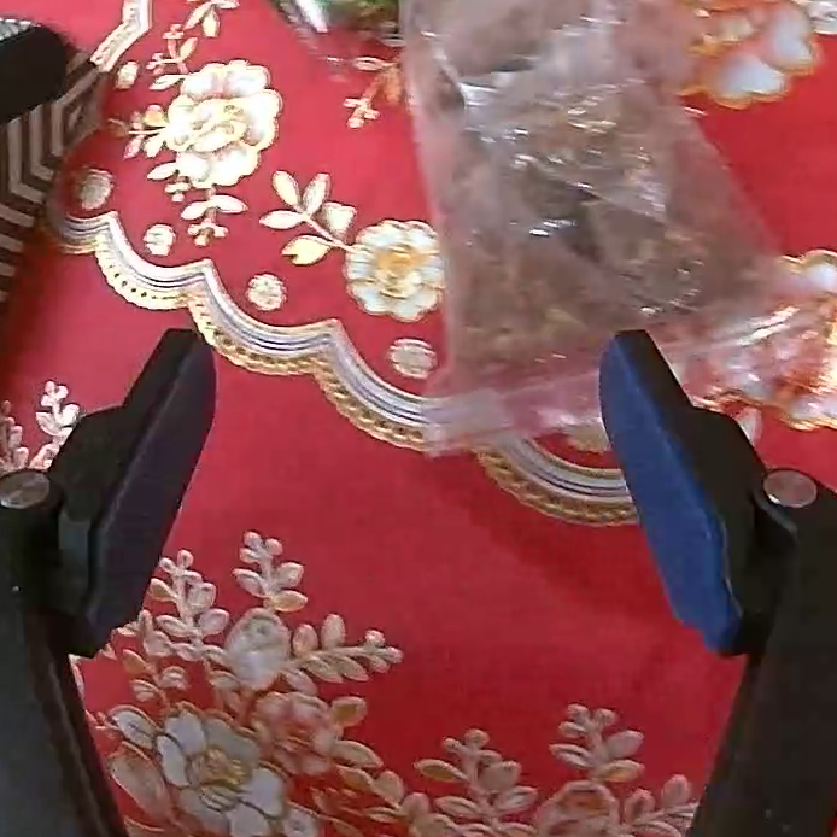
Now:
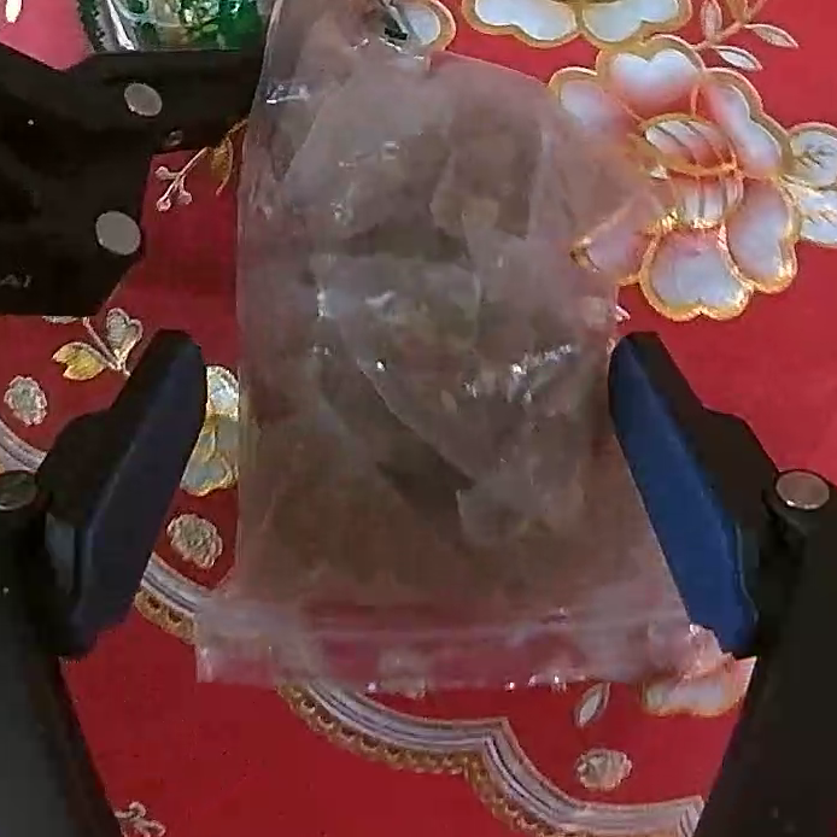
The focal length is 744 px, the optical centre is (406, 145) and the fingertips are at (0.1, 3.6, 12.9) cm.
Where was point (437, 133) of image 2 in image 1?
[526, 5]
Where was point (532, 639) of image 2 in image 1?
[680, 365]
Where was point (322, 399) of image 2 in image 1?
[486, 199]
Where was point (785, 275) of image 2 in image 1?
[813, 61]
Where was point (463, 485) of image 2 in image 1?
[602, 228]
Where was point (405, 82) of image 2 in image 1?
out of view
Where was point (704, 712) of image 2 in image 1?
out of view
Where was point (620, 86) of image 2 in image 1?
out of view
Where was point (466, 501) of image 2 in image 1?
[607, 236]
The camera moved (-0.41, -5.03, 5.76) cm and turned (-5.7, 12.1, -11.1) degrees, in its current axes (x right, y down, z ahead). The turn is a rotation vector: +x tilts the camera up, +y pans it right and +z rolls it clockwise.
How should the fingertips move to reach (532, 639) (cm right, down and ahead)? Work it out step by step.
Same point in image 1: (680, 365)
Lens distortion: too large to triangulate
Depth by eye ≈ 11.5 cm
Right of the camera ≈ 2.4 cm
Down from the camera ≈ 9.2 cm
From the fingertips = (right, down, depth) - fingertips = (2.4, 9.2, 11.5) - (0.1, 3.6, 12.9) = (2.3, 5.6, -1.4) cm
Is that point where the fingertips would close? no
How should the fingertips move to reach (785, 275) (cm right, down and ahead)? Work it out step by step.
Same point in image 1: (813, 61)
Lens distortion: large, but it mostly cancels out here
Corrected for the turn = (813, 61) rotated by (5.7, -12.1, 11.1) degrees = (646, 56)
Shift in y = 56 - 275 = -219 px
Pixels from centre = 56 - 145 = -89 px
Depth = (focal length · move down - pixels from centre · move ahead) / shift = (744 · (-5.03) - (-89) · 5.76) / (-219) = (-3742.32 - (-512.64)) / (-219) = -3229.68 / (-219) = 14.7 cm
Right of the camera ≈ 8.4 cm
Down from the camera ≈ 2.9 cm
From the fingertips = (right, down, depth) - fingertips = (8.4, 2.9, 14.7) - (0.1, 3.6, 12.9) = (8.3, -0.7, 1.8) cm
Is that point where the fingertips would close? no
